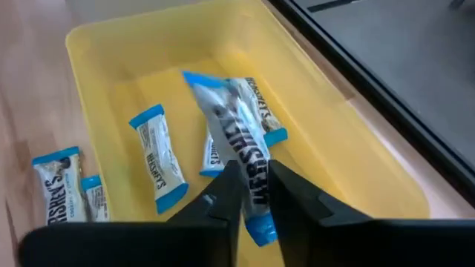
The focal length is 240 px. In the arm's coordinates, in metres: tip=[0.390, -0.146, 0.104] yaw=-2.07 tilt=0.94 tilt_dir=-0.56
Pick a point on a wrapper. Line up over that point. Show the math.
Wrapper: pixel (254, 174)
Where the gripper would land: (258, 173)
Offset right in the picture: about -0.002 m
Offset up in the picture: about -0.001 m
Picture right, in the arm's axes = (cos(yaw), sin(yaw)) = (cos(-2.07), sin(-2.07)) = (-0.479, -0.878)
Picture up, in the arm's axes = (-sin(yaw), cos(yaw)) = (0.878, -0.479)
Move = offset right * picture right + offset up * picture up = -0.002 * (-0.479, -0.878) + (-0.001) * (0.878, -0.479) = (0.000, 0.002) m
Goal = tip + move = (0.390, -0.146) + (0.000, 0.002) = (0.390, -0.144) m
Distance to move = sqrt(0.000^2 + 0.002^2) = 0.002 m
Lined up to begin with (within 0.02 m)? 0.002 < 0.02, so yes
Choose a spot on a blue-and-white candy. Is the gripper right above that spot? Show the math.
Blue-and-white candy: pixel (231, 118)
Where the gripper would land: (258, 173)
Offset right in the picture: about -0.013 m
Offset up in the picture: about 0.030 m
Picture right, in the arm's axes = (cos(yaw), sin(yaw)) = (cos(-2.07), sin(-2.07)) = (-0.479, -0.878)
Picture up, in the arm's axes = (-sin(yaw), cos(yaw)) = (0.878, -0.479)
Move = offset right * picture right + offset up * picture up = -0.013 * (-0.479, -0.878) + 0.030 * (0.878, -0.479) = (0.033, -0.003) m
Goal = tip + move = (0.390, -0.146) + (0.033, -0.003) = (0.423, -0.149) m
Distance to move = sqrt(0.033^2 + (-0.003)^2) = 0.033 m
Lined up (within 0.02 m)? 0.033 >= 0.02, so no
